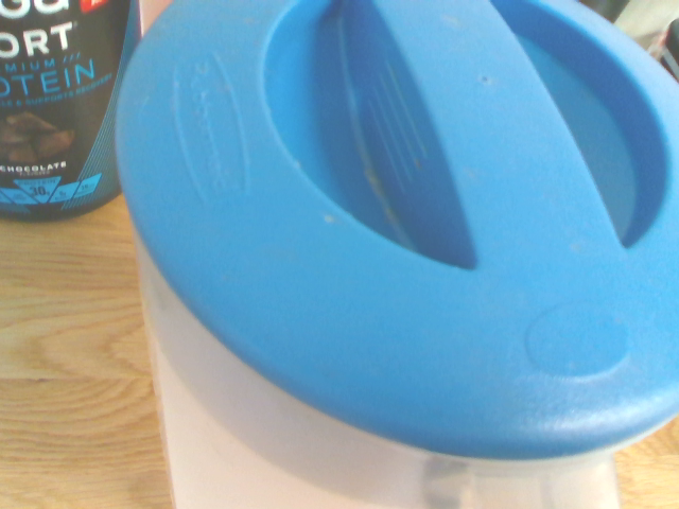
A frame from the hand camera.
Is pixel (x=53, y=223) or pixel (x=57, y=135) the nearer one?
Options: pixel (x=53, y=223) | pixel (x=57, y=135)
pixel (x=57, y=135)
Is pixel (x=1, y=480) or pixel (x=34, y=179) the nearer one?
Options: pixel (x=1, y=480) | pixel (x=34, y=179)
pixel (x=1, y=480)
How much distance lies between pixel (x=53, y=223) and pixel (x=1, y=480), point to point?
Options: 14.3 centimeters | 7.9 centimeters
14.3 centimeters
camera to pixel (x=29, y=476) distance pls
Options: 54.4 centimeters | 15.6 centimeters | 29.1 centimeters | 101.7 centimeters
29.1 centimeters
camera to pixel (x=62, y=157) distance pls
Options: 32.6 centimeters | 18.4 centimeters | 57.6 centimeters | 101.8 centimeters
32.6 centimeters
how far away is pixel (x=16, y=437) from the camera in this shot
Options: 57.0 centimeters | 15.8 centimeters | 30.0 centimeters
30.0 centimeters
